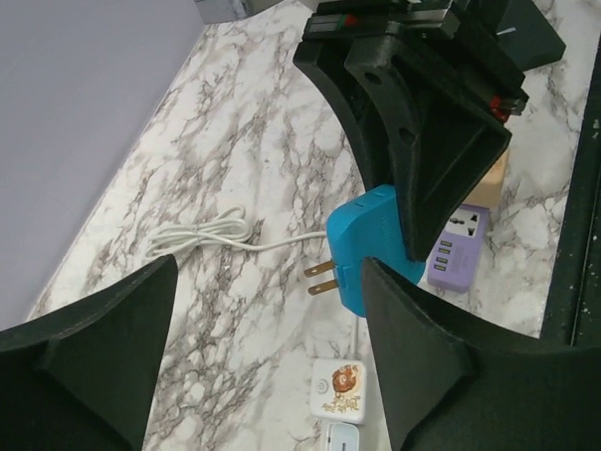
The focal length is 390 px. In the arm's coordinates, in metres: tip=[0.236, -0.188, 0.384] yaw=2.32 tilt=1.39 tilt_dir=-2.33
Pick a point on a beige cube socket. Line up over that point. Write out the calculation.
Beige cube socket: pixel (487, 194)
Where the gripper would land: (381, 378)
Gap right in the image: about 0.148 m
Gap up in the image: about 0.179 m
Image right, in the arm's axes = (cos(yaw), sin(yaw)) = (cos(2.32), sin(2.32)) = (-0.681, 0.732)
Image up, in the arm's axes = (-sin(yaw), cos(yaw)) = (-0.732, -0.681)
Move = gap right * image right + gap up * image up = 0.148 * (-0.681, 0.732) + 0.179 * (-0.732, -0.681) = (-0.232, -0.014) m
Goal = tip + move = (0.236, -0.188) + (-0.232, -0.014) = (0.004, -0.202) m
Length of the move = sqrt((-0.232)^2 + (-0.014)^2) = 0.232 m
Already lined up (within 0.02 m)? 0.232 >= 0.02, so no
